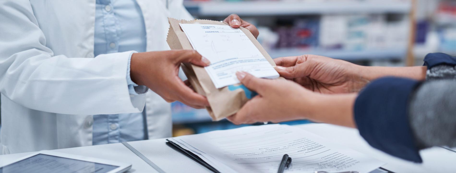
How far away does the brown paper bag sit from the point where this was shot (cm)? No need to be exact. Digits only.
84
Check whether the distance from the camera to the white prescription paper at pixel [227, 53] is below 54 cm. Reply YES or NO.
NO.
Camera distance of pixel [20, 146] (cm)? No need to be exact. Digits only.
106
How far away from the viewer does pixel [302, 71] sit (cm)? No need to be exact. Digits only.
103
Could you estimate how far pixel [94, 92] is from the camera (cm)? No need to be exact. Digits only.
91
